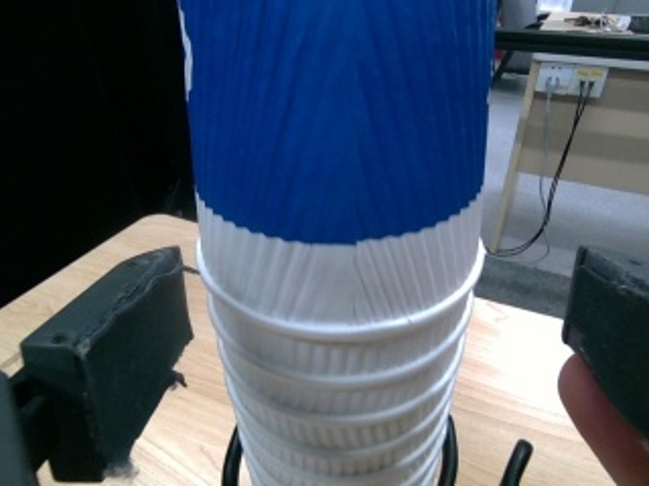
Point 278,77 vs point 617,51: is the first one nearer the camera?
Yes
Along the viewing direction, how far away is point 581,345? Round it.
Approx. 8 centimetres
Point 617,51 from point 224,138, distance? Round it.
Approx. 101 centimetres
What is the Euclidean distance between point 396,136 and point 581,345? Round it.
Approx. 5 centimetres
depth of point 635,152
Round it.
Approx. 123 centimetres
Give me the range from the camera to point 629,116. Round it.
Approx. 119 centimetres
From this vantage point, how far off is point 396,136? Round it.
Approx. 8 centimetres
